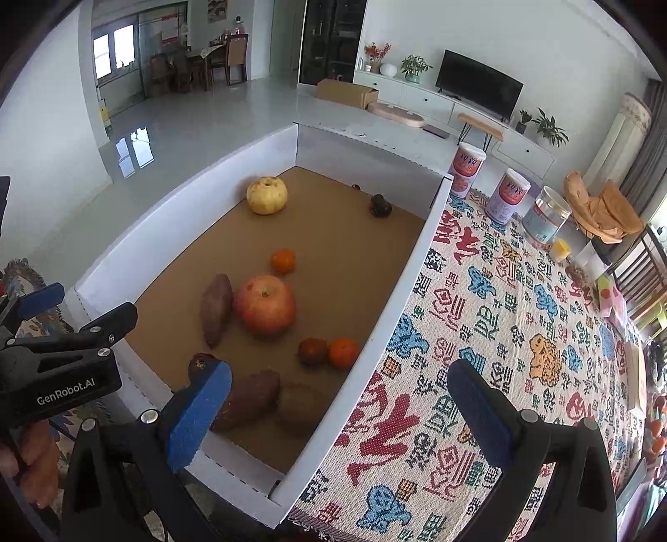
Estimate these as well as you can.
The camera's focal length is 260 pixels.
Tell me which of the spot at (355,444) and the spot at (224,383) is more distant from the lens. The spot at (355,444).
Tell me which of the spot at (156,310) and the spot at (219,85) is more distant from the lens. The spot at (219,85).
Tell me which of the spot at (429,442) and the spot at (184,450) is more distant from the lens. The spot at (429,442).
Check: the spot at (292,391) nearer than 6 inches to camera? (yes/no) No.
